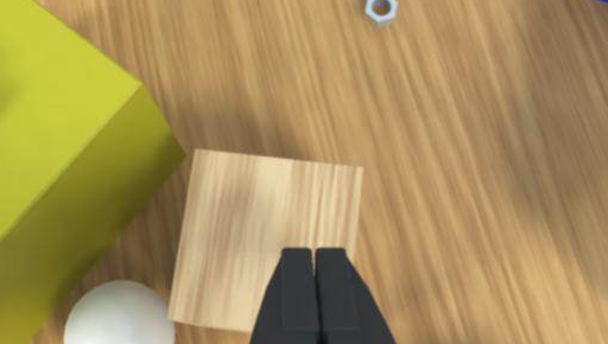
Quick one: depth of the block at column 254, row 230? A rough figure will do. Reply in plain English.
22 cm from the camera.

Work out how far the ball at column 119, row 336 is from the camera's viewpoint. A rough figure will do. Reply in plain English.
Maybe 23 cm.

Check whether point column 229, row 193 lies at a greater depth than point column 291, row 153.
no

What's the distance to the nut at column 380, row 1 from the camera position? A rough figure will do. Reply in plain English.
About 30 cm from the camera.

Is distance camera to point column 233, row 24 smaller than 19 cm?
no

Let me know whether point column 349, row 83 is farther from the camera than 60 cm.
no

